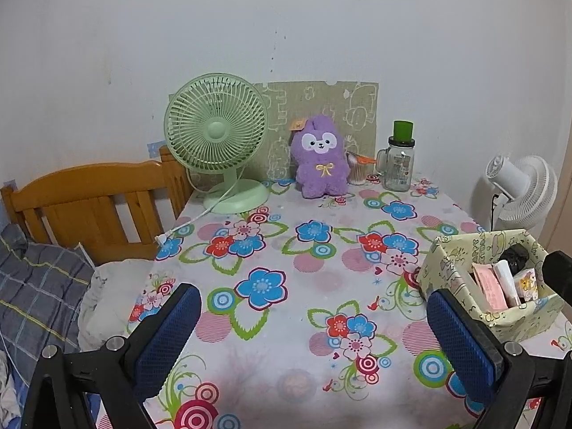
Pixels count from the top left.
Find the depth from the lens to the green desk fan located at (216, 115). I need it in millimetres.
Close to 489 millimetres.

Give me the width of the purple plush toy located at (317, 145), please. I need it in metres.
About 0.125 metres, judging by the image.

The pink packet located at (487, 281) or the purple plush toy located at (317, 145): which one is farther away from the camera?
Probably the purple plush toy.

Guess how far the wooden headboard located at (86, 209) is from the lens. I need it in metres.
Its depth is about 0.696 metres.

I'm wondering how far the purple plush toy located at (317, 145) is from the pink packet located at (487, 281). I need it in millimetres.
The distance is about 507 millimetres.

